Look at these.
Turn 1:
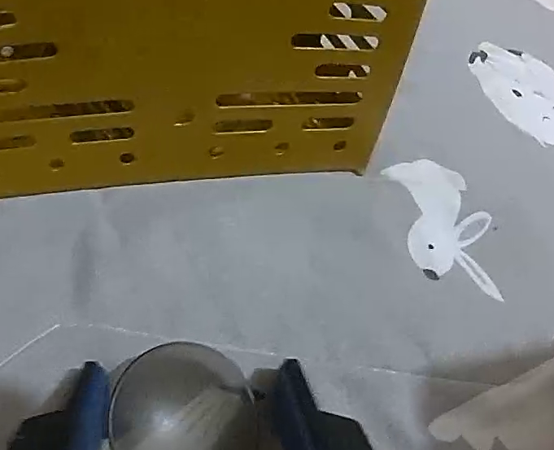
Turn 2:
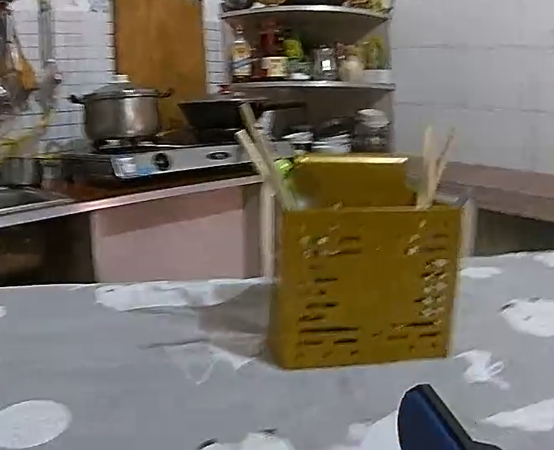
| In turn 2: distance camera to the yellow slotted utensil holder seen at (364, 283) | 38.9 centimetres. |
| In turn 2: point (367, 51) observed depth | 214.1 centimetres. |
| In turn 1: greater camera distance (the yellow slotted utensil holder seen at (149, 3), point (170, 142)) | Point (170, 142). |
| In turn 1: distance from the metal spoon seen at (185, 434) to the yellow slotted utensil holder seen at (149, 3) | 10.6 centimetres. |
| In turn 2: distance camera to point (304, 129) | 239.5 centimetres. |
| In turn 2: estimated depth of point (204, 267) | 149.1 centimetres. |
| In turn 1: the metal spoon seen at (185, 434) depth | 11.0 centimetres. |
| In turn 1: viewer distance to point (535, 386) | 14.4 centimetres. |
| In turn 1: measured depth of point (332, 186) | 17.7 centimetres. |
